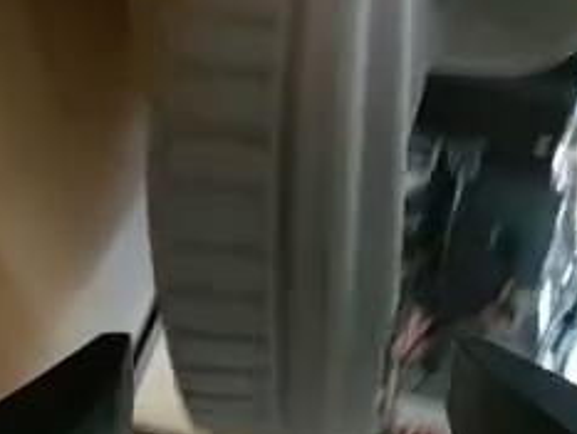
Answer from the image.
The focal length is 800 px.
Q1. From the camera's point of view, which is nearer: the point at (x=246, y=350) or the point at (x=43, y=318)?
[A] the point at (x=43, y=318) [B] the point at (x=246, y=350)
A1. B

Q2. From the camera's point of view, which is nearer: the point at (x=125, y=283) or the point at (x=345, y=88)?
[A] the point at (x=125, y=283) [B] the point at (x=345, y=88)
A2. B

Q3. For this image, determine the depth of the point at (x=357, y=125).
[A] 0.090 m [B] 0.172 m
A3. A

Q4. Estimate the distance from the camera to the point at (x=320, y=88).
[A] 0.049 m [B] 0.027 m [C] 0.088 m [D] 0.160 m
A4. C

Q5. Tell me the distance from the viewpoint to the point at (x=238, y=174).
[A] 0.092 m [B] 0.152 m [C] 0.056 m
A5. A

